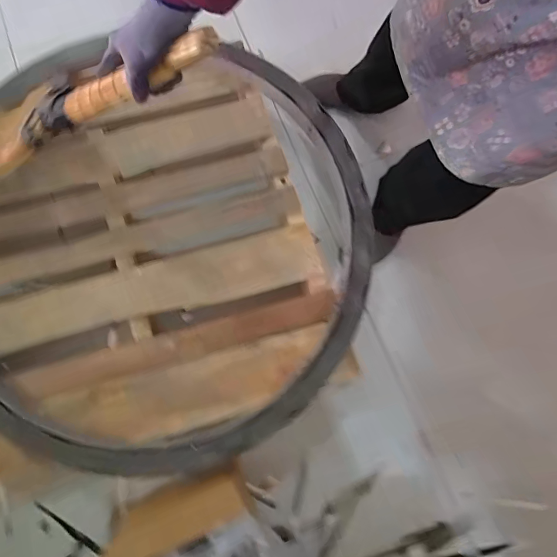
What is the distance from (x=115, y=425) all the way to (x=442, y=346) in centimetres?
61.2

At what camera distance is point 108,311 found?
739mm

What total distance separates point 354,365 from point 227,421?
25.7 cm

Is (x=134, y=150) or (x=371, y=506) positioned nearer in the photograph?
(x=134, y=150)

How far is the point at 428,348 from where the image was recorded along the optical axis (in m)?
0.805

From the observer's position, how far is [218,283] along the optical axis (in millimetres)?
820

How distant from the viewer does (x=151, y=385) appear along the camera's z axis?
30.27 inches

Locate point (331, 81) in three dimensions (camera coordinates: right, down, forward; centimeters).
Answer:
(12.5, -49.5, 97.8)

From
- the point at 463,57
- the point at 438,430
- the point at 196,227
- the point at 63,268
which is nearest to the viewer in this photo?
the point at 463,57

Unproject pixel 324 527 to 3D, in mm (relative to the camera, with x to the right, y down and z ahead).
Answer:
(75, 488, 891)

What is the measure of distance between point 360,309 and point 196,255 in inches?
13.57

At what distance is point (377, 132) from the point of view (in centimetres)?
102.2

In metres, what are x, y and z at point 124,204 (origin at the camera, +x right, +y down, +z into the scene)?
(-0.335, -0.160, 0.800)

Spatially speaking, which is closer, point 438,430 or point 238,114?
point 238,114

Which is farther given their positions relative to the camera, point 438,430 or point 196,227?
point 438,430

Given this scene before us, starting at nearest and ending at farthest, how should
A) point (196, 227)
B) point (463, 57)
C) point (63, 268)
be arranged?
point (463, 57) < point (63, 268) < point (196, 227)

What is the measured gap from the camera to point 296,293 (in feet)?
2.774

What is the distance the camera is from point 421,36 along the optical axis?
23.25 inches

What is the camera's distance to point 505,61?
1.832 feet

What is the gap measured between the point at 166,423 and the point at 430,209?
2.183 ft

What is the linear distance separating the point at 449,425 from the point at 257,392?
44.3cm

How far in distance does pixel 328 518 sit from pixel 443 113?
79.6cm

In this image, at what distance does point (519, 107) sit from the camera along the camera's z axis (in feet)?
1.825
